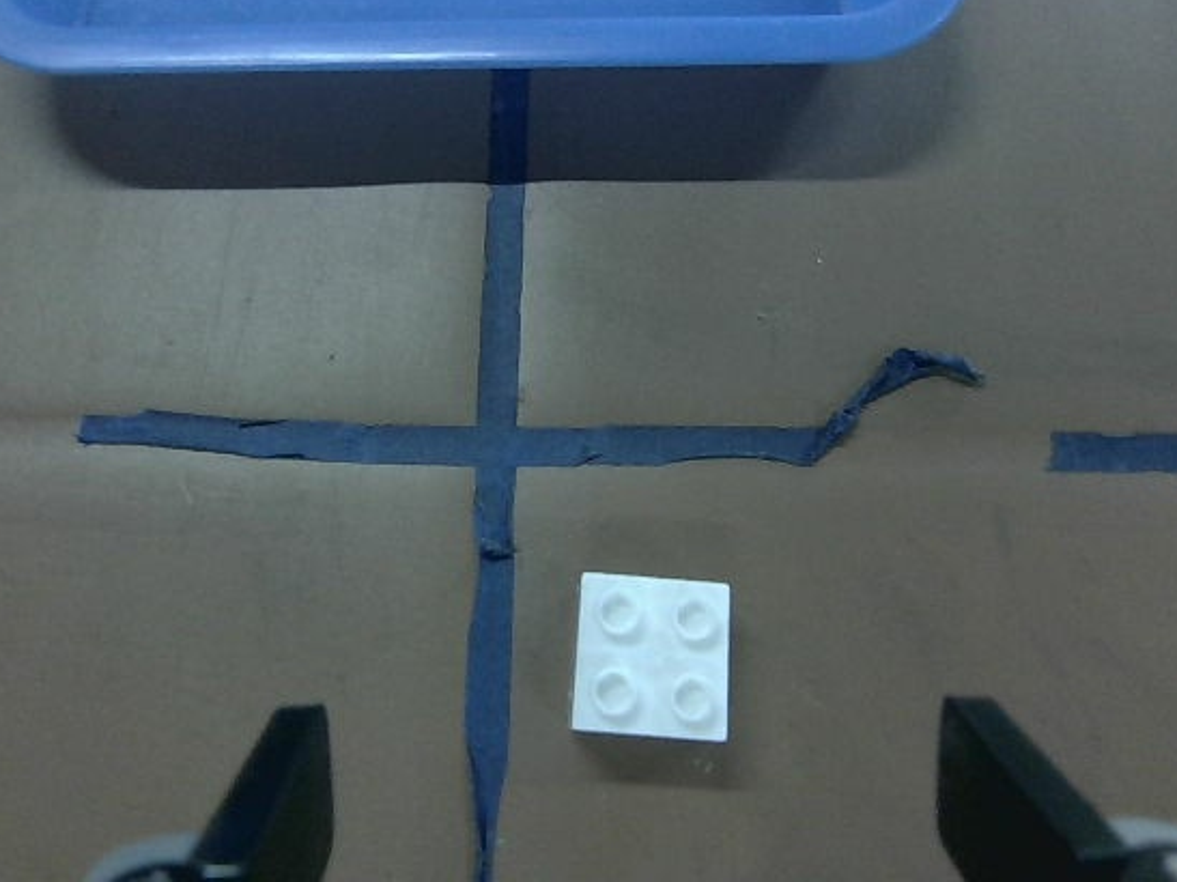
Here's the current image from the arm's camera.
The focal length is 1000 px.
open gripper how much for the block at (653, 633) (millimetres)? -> Looks like 31 mm.
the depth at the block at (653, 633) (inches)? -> Approximately 8.2 in.
